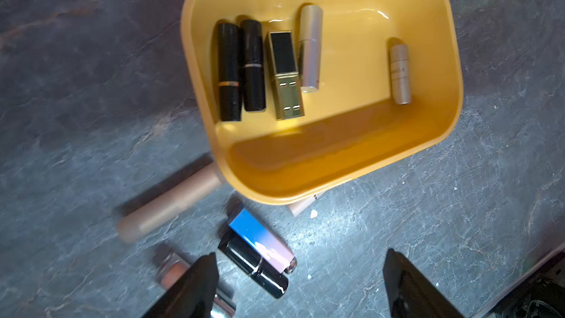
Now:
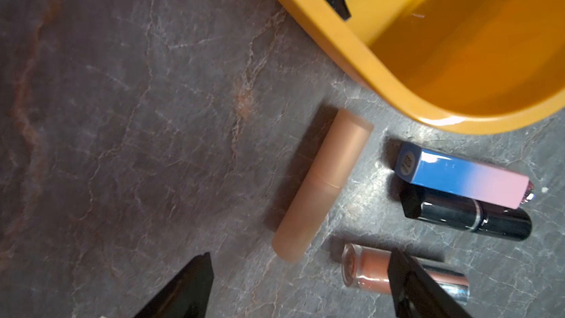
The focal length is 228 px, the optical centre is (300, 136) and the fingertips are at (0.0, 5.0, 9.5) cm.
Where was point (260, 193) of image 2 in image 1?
[132, 185]
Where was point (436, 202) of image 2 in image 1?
[238, 246]
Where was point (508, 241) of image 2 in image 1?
[276, 302]
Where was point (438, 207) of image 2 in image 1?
[237, 250]
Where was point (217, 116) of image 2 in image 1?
[137, 123]
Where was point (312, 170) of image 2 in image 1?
[175, 188]
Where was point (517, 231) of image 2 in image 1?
[275, 287]
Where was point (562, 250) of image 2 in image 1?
out of view
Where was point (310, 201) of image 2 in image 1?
[162, 207]
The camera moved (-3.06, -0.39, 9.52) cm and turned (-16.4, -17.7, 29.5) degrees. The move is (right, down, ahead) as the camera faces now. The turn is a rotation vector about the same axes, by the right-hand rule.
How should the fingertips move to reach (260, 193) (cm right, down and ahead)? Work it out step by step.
In image 1: (132, 185)
Lens distortion: small
Corrected for the turn = (132, 185) rotated by (16.4, 17.7, -29.5) degrees = (247, 165)
Disparity in y = 165 - 193 = -28 px
Pixels from centre = 165 - 136 = 29 px
Depth = (focal length × move down - pixels from centre × move ahead) / disparity = (228 × (-0.39) - 29 × 9.52) / (-28) = (-88.92 - 276.08) / (-28) = -365 / (-28) = 13.0 cm
Right of the camera ≈ -2.3 cm
Down from the camera ≈ 3.1 cm
From the fingertips = (right, down, depth) - fingertips = (-2.3, 3.1, 13.0) - (0.0, 5.0, 9.5) = (-2.3, -1.9, 3.5) cm
Would the fingertips close on that exact spot? no
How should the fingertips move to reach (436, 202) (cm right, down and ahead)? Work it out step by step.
In image 1: (238, 246)
Lens distortion: small
Corrected for the turn = (238, 246) rotated by (16.4, 17.7, -29.5) degrees = (350, 173)
Disparity in x = 350 - 436 = -86 px
Pixels from centre = 350 - 300 = 50 px
Depth = (focal length × move right - pixels from centre × move ahead) / disparity = (228 × (-3.06) - 50 × 9.52) / (-86) = (-697.68 - 476) / (-86) = -1173.68 / (-86) = 13.6 cm
Right of the camera ≈ 8.2 cm
Down from the camera ≈ 3.7 cm
From the fingertips = (right, down, depth) - fingertips = (8.2, 3.7, 13.6) - (0.0, 5.0, 9.5) = (8.2, -1.3, 4.1) cm
Would the fingertips close on that exact spot? no
